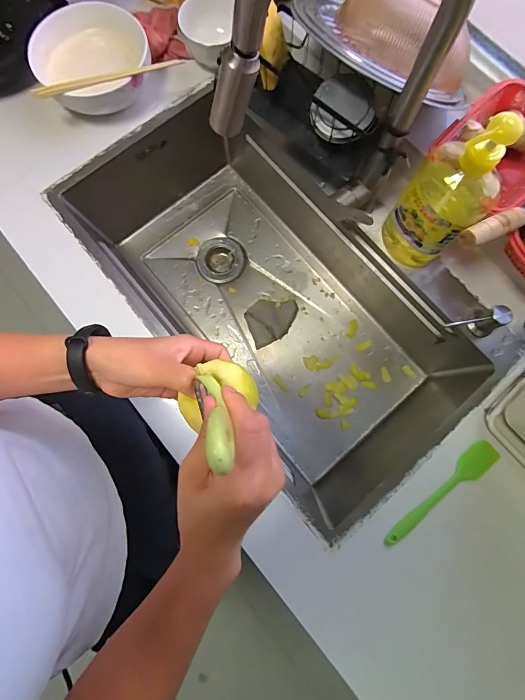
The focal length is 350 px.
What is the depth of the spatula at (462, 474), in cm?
51.7
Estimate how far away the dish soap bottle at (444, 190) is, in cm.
47.8
